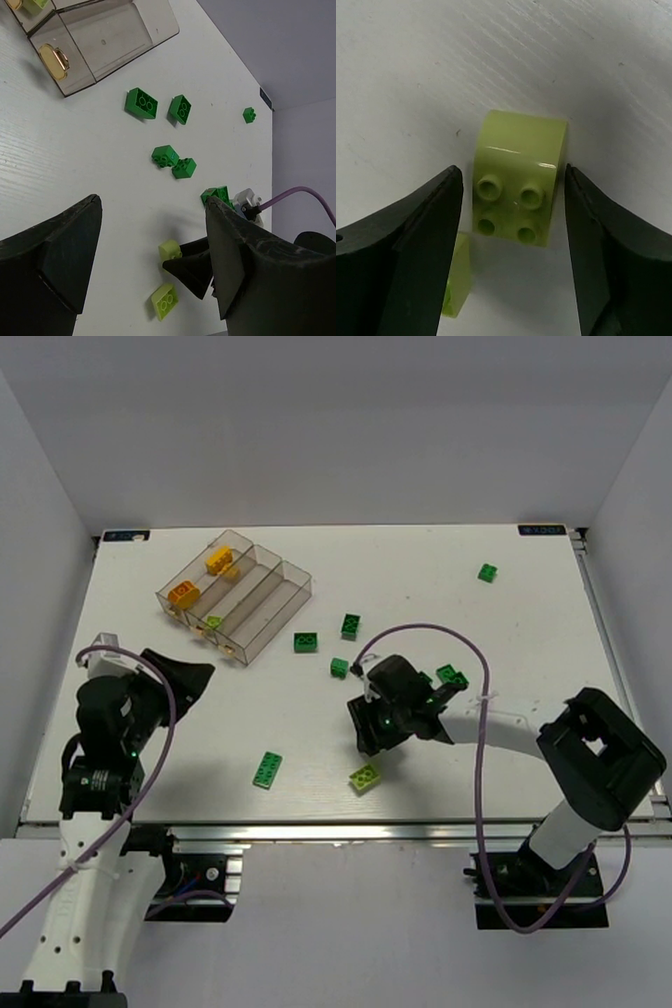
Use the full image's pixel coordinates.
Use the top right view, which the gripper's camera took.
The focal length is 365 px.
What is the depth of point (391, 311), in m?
0.074
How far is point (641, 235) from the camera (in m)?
0.081
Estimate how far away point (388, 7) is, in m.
0.144
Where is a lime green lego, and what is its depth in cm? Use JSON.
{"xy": [518, 177], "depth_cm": 13.3}
